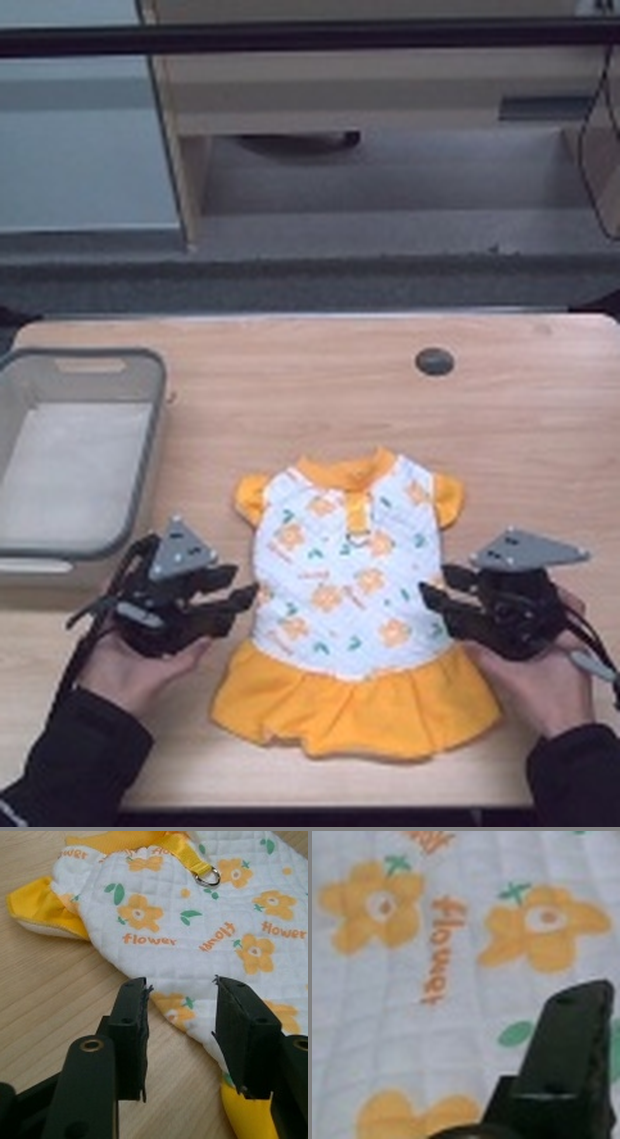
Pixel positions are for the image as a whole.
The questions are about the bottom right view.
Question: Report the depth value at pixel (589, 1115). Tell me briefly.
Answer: Roughly 73 millimetres.

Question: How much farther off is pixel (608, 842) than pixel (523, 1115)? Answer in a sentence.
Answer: It's 109 millimetres deeper.

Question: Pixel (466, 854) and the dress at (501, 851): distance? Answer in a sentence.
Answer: The distance is about 9 millimetres.

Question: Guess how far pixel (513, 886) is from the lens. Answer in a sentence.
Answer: The camera is 171 millimetres from pixel (513, 886).

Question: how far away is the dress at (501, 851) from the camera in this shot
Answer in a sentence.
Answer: That's 181 millimetres.

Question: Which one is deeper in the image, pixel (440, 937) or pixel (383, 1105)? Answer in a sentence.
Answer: Pixel (440, 937) sits farther back.

